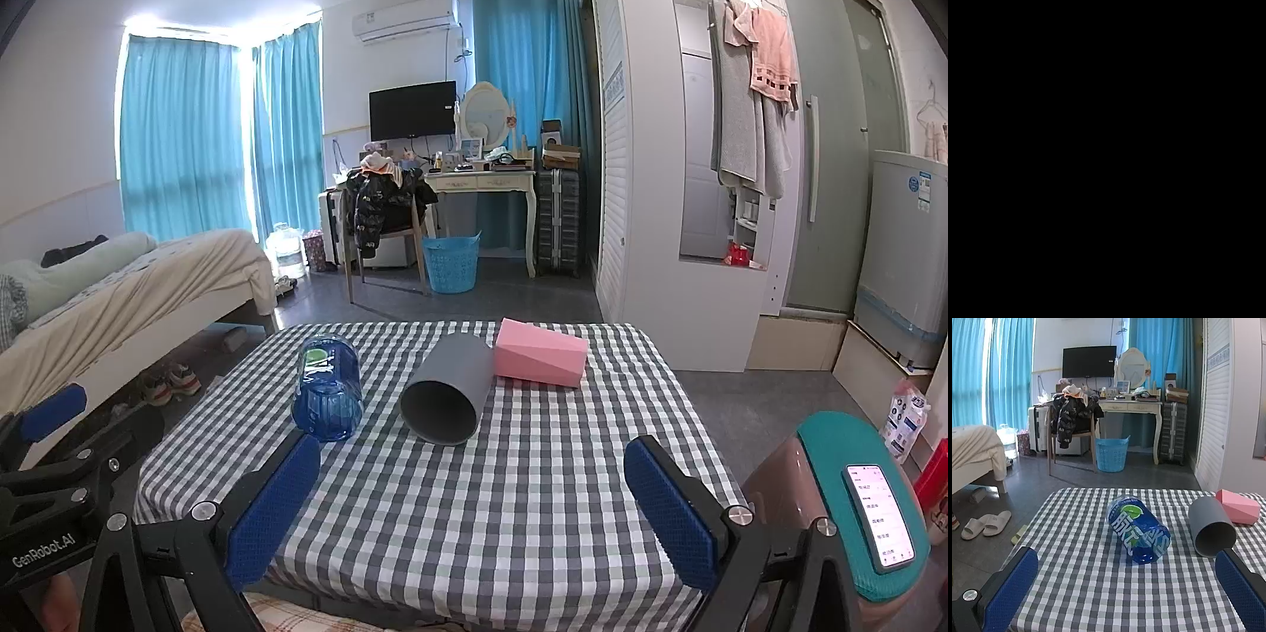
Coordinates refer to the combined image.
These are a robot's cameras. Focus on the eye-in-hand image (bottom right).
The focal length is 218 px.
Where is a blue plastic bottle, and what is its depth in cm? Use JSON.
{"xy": [1138, 528], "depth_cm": 30.0}
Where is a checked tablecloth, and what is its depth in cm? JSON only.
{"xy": [1116, 592], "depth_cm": 26.1}
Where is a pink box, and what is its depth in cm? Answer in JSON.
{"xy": [1238, 509], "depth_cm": 39.1}
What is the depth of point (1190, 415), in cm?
235.1
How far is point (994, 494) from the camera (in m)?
1.62
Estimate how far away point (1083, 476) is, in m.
2.05
